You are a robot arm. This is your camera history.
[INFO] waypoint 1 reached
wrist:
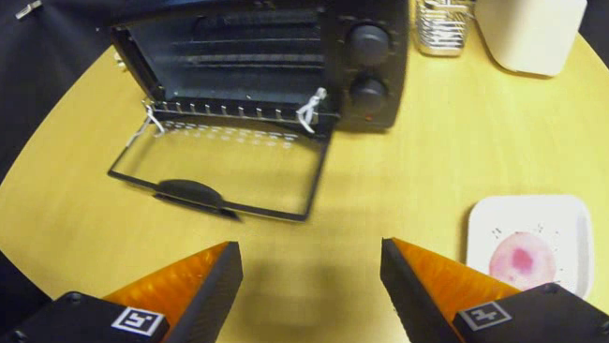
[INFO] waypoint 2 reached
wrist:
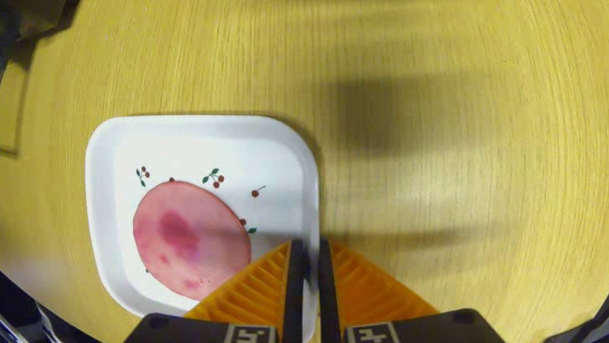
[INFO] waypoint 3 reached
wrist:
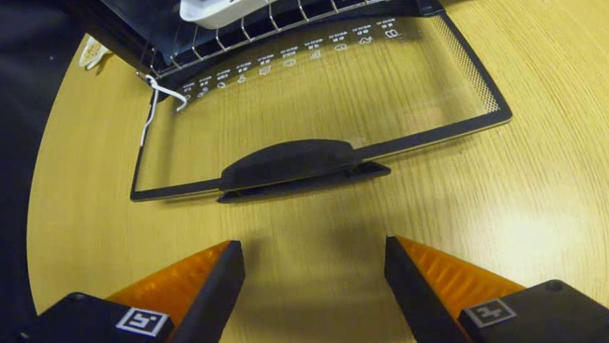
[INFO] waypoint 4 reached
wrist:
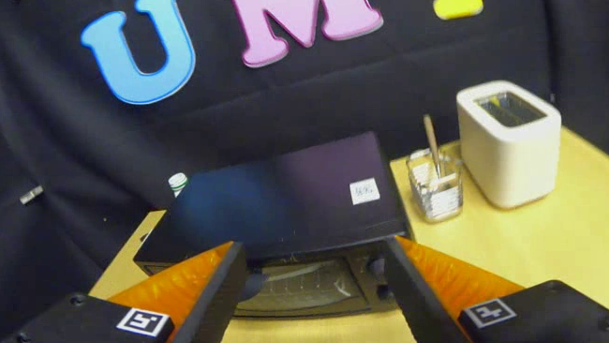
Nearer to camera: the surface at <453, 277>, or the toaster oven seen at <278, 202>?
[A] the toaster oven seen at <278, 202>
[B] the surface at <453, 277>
[B]
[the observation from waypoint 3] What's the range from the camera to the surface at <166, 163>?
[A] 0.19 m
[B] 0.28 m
[B]
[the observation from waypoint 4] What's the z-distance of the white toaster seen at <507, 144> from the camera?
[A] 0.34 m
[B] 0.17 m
[A]
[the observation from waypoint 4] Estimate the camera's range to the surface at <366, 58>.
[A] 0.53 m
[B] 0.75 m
[B]
